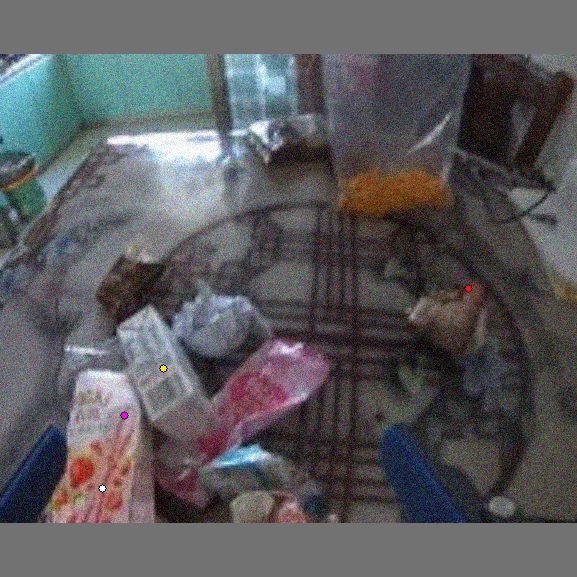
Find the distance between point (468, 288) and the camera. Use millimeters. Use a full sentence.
From the viewpoint of this photo, point (468, 288) is 335 millimeters away.
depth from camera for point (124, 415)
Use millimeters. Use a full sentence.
The depth at point (124, 415) is 244 millimeters.
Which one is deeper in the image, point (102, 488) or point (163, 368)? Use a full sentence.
Measured from the camera, the farther of point (163, 368) and point (102, 488) is point (163, 368).
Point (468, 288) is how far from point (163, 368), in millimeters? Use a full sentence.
As the crow flies, point (163, 368) to point (468, 288) is 277 millimeters.
